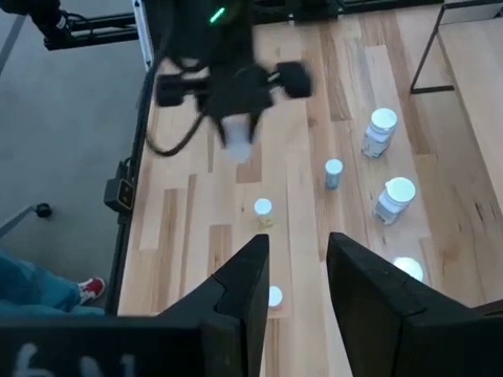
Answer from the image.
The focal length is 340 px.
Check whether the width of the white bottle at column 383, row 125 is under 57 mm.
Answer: yep
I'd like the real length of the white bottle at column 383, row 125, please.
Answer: Around 83 mm long.
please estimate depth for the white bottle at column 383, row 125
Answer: Roughly 525 mm from the viewpoint.
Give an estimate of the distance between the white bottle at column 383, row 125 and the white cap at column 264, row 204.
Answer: 221 mm
